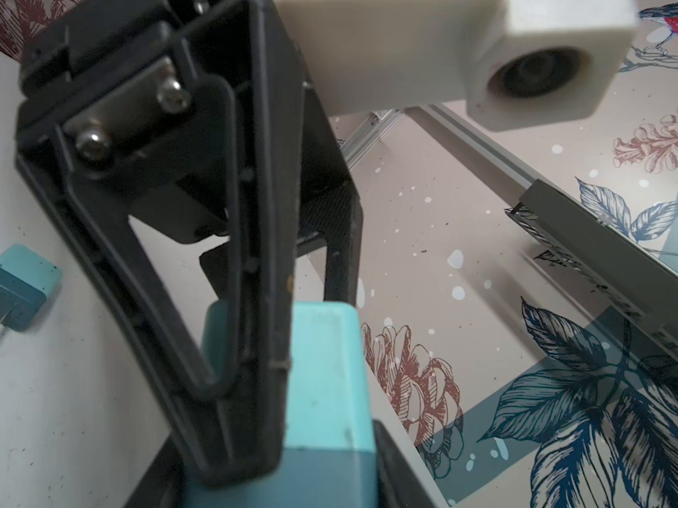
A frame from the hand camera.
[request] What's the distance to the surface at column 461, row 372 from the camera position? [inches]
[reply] 27.2 inches
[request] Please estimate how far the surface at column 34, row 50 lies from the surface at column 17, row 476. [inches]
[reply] 8.5 inches
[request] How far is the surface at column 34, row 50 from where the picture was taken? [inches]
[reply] 2.9 inches
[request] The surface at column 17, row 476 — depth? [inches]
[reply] 7.1 inches
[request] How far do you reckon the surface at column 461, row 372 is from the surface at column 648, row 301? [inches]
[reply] 11.7 inches
